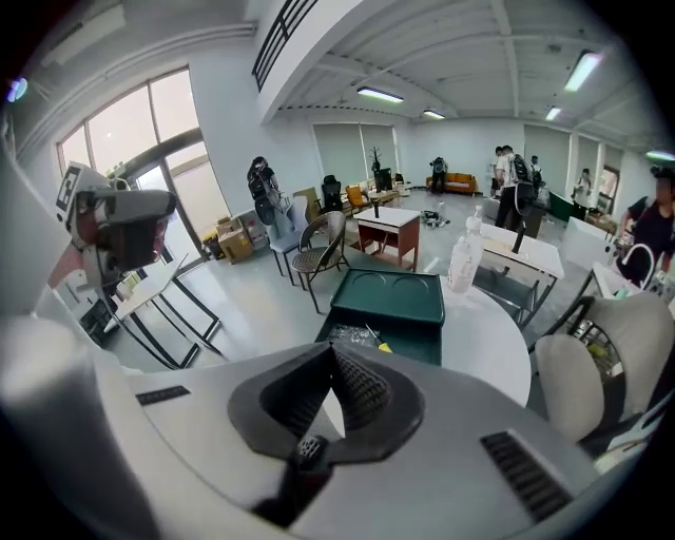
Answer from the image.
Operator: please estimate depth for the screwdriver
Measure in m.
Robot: The camera is 0.32 metres from the screwdriver.
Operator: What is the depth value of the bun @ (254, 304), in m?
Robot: I'd need a view that shows the bun, and this one doesn't.
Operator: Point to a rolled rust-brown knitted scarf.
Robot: I can't find the rolled rust-brown knitted scarf in this picture.
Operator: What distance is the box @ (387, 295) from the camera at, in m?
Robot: About 0.35 metres from the camera.
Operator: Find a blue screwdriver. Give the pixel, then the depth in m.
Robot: I don't see any blue screwdriver in this image.
